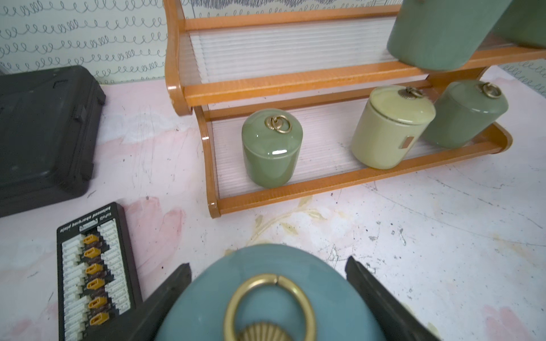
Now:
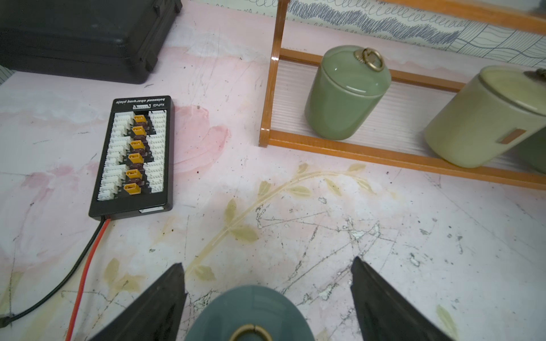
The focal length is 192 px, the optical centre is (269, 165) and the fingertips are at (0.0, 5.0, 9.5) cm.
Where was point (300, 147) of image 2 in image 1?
[250, 206]
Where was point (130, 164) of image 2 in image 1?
[91, 293]
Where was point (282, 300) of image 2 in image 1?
out of view
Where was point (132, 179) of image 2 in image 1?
[97, 309]
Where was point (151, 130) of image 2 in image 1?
[105, 245]
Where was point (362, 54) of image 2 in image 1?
[271, 122]
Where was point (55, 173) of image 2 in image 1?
[12, 334]
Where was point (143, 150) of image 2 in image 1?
[101, 271]
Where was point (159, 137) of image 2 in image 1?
[114, 250]
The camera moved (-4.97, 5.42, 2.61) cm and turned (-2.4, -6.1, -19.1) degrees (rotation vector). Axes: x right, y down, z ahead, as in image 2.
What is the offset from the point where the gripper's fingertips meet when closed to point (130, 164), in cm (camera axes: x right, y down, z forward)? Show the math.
Match in image 1: (91, 293)
Lens distortion: small, but non-square pixels can throw off triangulation
Depth by eye ≈ 20.4 cm
Right of the camera = (x - centre x) * depth / focal length = (130 - 269) * 20.4 / 192 = -14.8 cm
Down from the camera = (y - centre y) * depth / focal length = (164 - 165) * 20.4 / 192 = -0.1 cm
From the fingertips = (right, down, depth) - fingertips = (-14.8, -0.1, 20.4) - (0.0, 5.0, 9.5) = (-14.8, -5.1, 10.9) cm
Between the fingers? no
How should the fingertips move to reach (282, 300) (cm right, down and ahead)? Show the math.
Match in image 1: out of view, so can't triangulate
Depth by eye ≈ 10.8 cm
Right of the camera ≈ 0.7 cm
Down from the camera ≈ 7.1 cm
From the fingertips = (right, down, depth) - fingertips = (0.7, 7.1, 10.8) - (0.0, 5.0, 9.5) = (0.7, 2.1, 1.3) cm
Between the fingers? no
